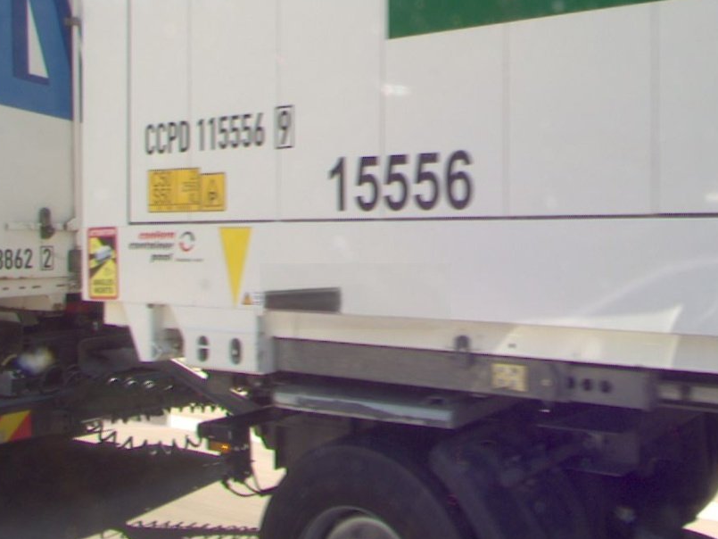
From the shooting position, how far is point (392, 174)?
2.45m

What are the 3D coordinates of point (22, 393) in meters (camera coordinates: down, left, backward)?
(0.56, 1.56, -4.41)

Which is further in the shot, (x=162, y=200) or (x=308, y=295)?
(x=162, y=200)

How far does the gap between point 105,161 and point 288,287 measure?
2.13 meters

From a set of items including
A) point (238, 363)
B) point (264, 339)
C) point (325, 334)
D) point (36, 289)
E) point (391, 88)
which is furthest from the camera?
point (238, 363)

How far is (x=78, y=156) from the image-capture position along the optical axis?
438 centimetres

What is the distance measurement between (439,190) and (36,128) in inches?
98.9

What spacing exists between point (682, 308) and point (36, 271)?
3169 mm

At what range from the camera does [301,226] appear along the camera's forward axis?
2.68 meters

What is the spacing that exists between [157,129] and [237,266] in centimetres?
213

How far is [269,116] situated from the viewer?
9.08 feet

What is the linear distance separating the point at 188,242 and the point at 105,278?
1.69ft

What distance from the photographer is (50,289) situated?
14.2ft

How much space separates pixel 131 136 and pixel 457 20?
2.69m

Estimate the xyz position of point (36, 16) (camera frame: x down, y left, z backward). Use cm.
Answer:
(-112, 146, -420)

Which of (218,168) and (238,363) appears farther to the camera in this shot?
(238,363)

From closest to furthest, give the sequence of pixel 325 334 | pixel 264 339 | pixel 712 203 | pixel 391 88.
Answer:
1. pixel 712 203
2. pixel 391 88
3. pixel 325 334
4. pixel 264 339

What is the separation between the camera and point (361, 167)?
99.3 inches

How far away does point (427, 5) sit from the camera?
237 cm

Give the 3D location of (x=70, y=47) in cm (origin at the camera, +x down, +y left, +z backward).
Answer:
(-101, 135, -433)

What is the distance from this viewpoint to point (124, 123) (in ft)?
15.0

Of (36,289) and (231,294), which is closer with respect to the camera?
(231,294)

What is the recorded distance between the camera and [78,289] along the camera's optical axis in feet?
14.6
